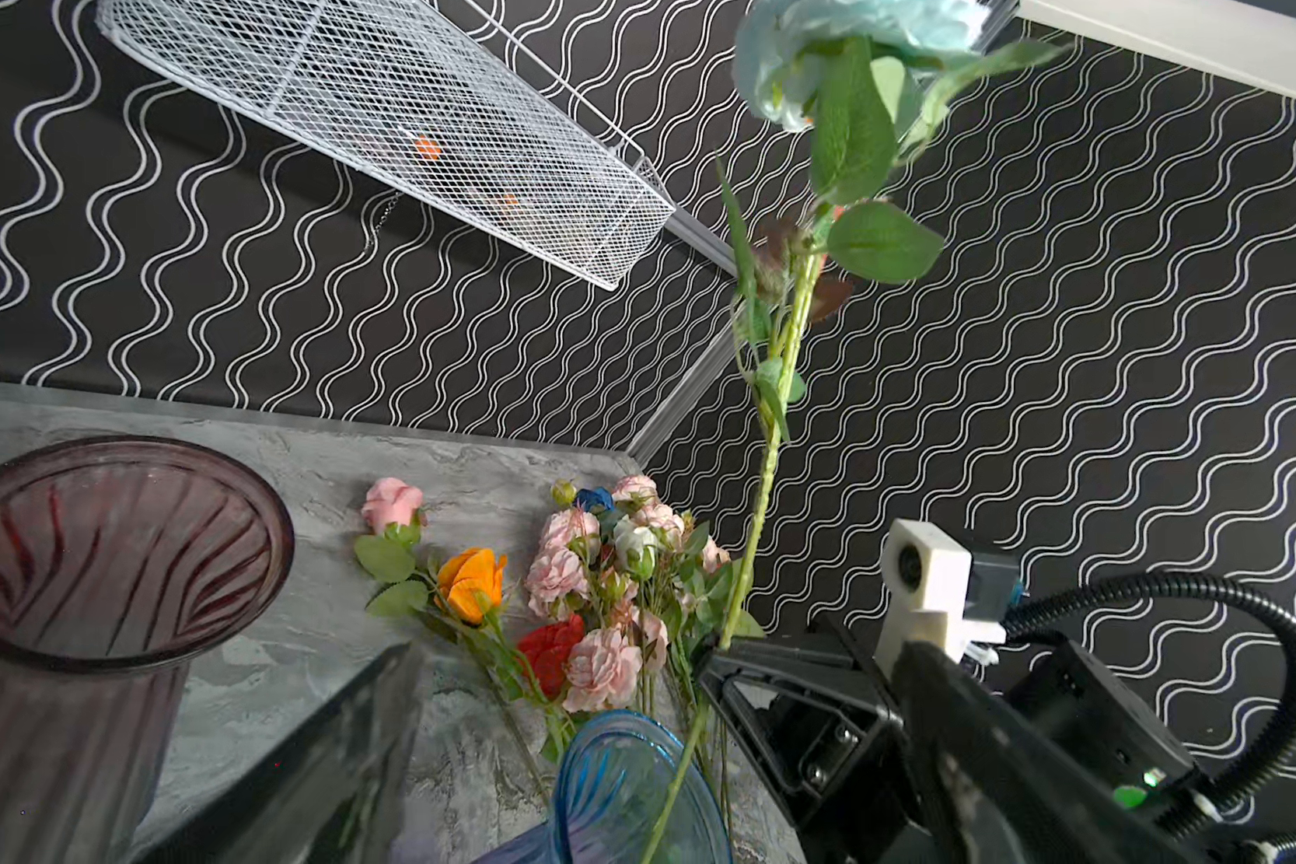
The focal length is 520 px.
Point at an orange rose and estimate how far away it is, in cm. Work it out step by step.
Position in the image: (471, 574)
Opposite edges: (453, 558), (498, 605)
Size in the image = sqrt((498 - 453)**2 + (605 - 558)**2) = 65 px
Real size ~ 6.1 cm
Distance from the camera = focal length * real size / size in the image = 520 * 6.1 / 65 = 48.8 cm
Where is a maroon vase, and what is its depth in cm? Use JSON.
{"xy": [113, 550], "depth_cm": 21.2}
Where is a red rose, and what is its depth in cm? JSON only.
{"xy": [549, 641], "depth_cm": 51.5}
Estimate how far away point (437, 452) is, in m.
0.65
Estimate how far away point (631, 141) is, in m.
0.60
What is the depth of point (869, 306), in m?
0.86
